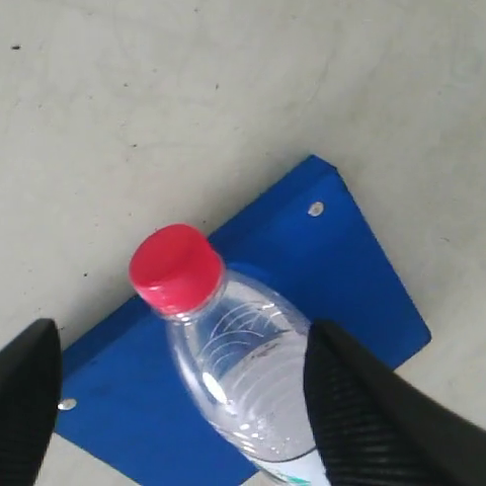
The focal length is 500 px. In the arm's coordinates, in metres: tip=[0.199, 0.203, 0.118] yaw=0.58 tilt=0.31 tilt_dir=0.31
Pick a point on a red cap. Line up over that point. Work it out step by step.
Red cap: at (174, 265)
Going straight down, the gripper lands at: (107, 179)
Error right in the picture ≈ 0.012 m
Error up in the picture ≈ -0.009 m
Picture right, in the arm's axes = (cos(yaw), sin(yaw)) = (cos(0.58), sin(0.58)) = (0.836, 0.548)
Picture up, in the arm's axes = (-sin(yaw), cos(yaw)) = (-0.548, 0.836)
Move = error right · picture right + error up · picture up = 0.012 · (0.836, 0.548) + (-0.009) · (-0.548, 0.836) = (0.015, -0.001) m
New position = tip + move = (0.199, 0.203) + (0.015, -0.001) = (0.214, 0.202) m
Distance to move = √(0.015² + (-0.001)²) = 0.015 m
Lined up already (within 0.02 m)? 0.015 < 0.02, so yes
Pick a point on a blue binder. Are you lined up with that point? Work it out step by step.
Blue binder: at (324, 274)
Going straight down, the gripper lands at: (107, 179)
Error right in the picture ≈ 0.106 m
Error up in the picture ≈ -0.052 m
Picture right, in the arm's axes = (cos(yaw), sin(yaw)) = (cos(0.58), sin(0.58)) = (0.836, 0.548)
Picture up, in the arm's axes = (-sin(yaw), cos(yaw)) = (-0.548, 0.836)
Move = error right · picture right + error up · picture up = 0.106 · (0.836, 0.548) + (-0.052) · (-0.548, 0.836) = (0.117, 0.015) m
New position = tip + move = (0.199, 0.203) + (0.117, 0.015) = (0.316, 0.218) m
Distance to move = √(0.117² + 0.015²) = 0.118 m
Lined up (within 0.02 m)? 0.118 ≥ 0.02, so no
